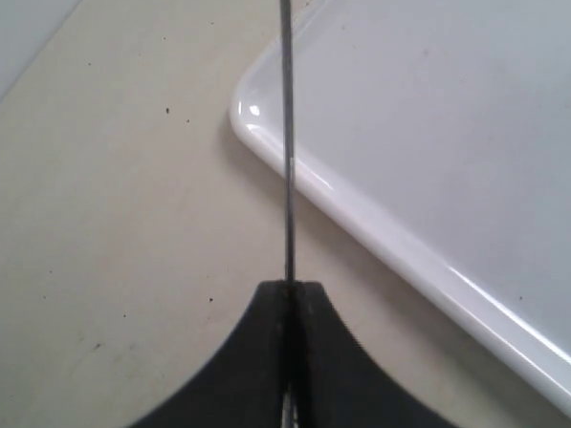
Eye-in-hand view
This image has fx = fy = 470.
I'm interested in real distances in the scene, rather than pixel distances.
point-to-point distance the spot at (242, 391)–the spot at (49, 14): 15.7 in
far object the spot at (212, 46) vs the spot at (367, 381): the spot at (212, 46)
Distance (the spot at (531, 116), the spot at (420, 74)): 2.2 in
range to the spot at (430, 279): 7.7 in
